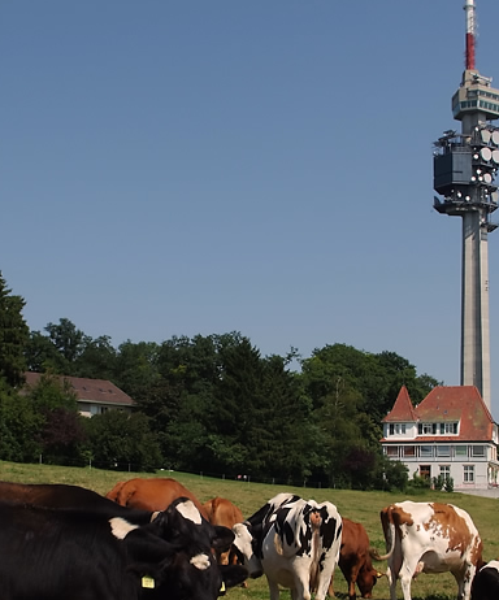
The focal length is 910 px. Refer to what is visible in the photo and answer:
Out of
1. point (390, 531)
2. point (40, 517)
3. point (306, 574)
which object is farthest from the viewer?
point (390, 531)

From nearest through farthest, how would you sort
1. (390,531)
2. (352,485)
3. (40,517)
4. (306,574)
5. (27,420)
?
(40,517), (306,574), (390,531), (27,420), (352,485)

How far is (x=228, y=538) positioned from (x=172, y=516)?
0.76 metres

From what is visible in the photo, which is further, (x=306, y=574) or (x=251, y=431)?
(x=251, y=431)

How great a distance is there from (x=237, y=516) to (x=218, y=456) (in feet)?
178

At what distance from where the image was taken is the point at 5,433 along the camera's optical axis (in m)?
60.3

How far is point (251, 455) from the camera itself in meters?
70.9

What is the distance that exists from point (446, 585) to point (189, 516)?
48.9 feet

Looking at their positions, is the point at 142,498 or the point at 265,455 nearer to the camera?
the point at 142,498

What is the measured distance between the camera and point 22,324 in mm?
72138

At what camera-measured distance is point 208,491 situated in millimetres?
41524

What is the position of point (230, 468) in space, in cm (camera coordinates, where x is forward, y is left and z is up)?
(7080, 144, -1319)

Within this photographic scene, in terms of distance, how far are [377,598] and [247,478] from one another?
2105 inches

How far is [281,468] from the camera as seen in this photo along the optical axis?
70751mm

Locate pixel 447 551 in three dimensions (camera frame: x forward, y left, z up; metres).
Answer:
(16.65, -3.69, -4.68)

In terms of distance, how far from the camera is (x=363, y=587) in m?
17.8

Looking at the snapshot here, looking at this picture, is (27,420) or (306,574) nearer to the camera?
(306,574)

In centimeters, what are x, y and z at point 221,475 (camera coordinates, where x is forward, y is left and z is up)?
(7089, 215, -1381)

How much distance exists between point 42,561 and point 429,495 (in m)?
65.1

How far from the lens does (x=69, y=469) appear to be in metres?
42.9

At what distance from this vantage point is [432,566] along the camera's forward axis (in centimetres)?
1684

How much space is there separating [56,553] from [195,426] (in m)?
65.8

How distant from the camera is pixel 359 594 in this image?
18338 millimetres
